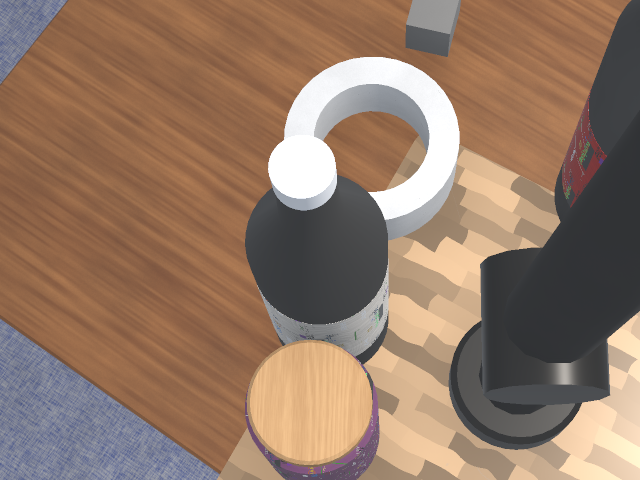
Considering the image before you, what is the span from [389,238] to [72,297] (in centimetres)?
21.9

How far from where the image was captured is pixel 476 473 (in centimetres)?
82.0

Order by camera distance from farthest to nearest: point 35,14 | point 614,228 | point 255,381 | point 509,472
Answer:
point 35,14 → point 509,472 → point 255,381 → point 614,228

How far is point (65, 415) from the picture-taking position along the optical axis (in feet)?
4.876

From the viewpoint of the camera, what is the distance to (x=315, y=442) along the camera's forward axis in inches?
27.51

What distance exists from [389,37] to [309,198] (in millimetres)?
375

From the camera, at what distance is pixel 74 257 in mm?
877

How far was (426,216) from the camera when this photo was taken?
854 millimetres

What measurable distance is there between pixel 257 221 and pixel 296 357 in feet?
0.307

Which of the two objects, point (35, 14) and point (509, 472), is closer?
point (509, 472)

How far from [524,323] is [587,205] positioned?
14.8cm

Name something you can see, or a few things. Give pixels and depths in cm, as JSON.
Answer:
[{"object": "jar", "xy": [314, 412], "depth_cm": 70.3}]

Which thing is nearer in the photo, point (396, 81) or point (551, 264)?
point (551, 264)

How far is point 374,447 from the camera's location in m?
0.783

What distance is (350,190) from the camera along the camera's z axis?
0.653 metres

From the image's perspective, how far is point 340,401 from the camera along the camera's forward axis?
0.704 metres

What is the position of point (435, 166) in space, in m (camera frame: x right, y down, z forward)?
(0.075, -0.048, 0.829)

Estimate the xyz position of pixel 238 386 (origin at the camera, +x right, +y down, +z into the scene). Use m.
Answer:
(-0.054, 0.097, 0.845)
